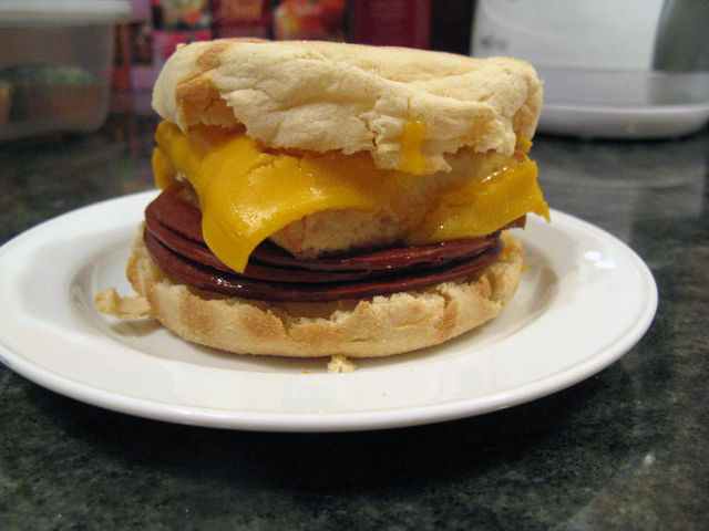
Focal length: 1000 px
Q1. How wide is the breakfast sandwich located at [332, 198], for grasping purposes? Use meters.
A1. ~0.098 m

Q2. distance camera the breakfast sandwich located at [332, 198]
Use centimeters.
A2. ~23.1 cm

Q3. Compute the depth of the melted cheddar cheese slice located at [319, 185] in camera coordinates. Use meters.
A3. ~0.231 m

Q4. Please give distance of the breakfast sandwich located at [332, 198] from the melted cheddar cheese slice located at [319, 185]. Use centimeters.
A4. ~0.4 cm

